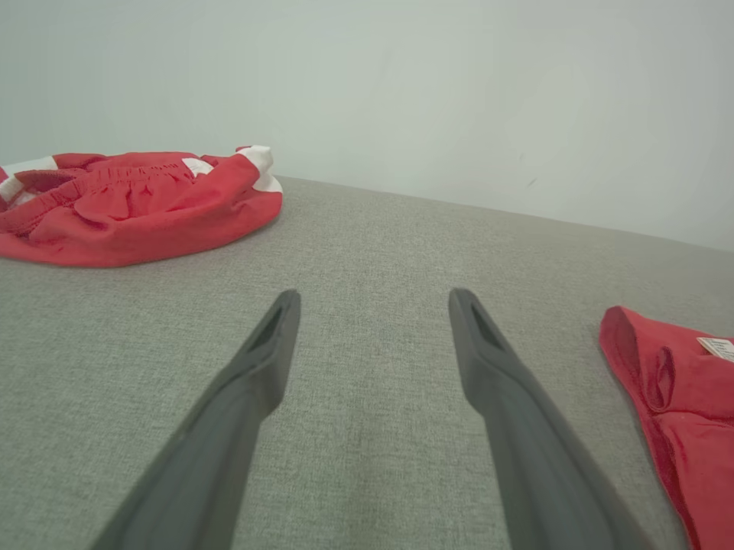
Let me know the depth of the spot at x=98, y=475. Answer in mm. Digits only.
153

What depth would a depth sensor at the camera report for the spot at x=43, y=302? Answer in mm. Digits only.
231

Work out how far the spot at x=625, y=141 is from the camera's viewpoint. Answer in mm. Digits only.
569

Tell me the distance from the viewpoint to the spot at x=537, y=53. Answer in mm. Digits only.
518

